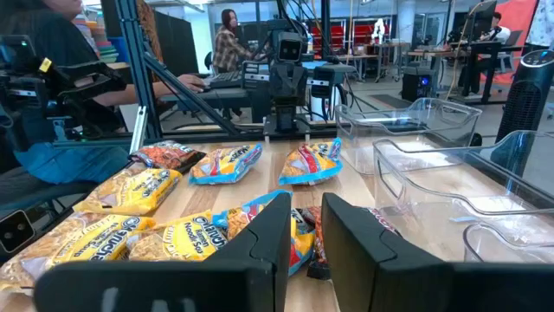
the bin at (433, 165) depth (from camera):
575mm
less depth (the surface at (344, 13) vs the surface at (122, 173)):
the surface at (122, 173)
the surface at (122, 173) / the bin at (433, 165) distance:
614mm
